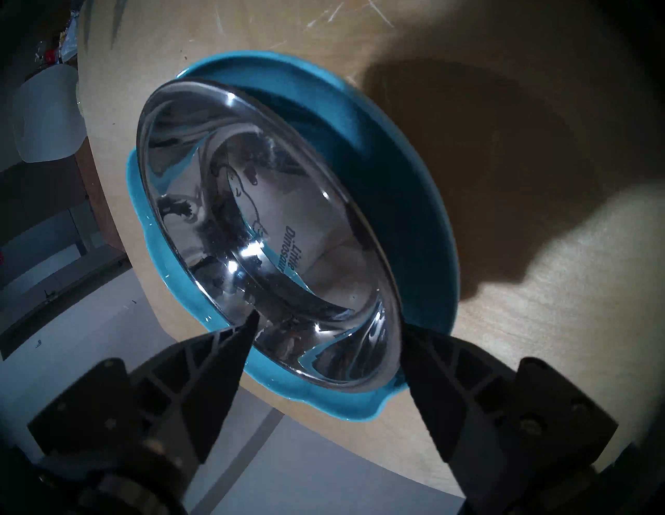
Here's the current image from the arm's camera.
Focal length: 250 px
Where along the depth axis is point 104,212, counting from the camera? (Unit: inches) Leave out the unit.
99.0

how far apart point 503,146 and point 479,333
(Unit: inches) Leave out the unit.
4.2

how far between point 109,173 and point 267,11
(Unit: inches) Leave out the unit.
12.6

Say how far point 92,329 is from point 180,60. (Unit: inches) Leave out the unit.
112.7

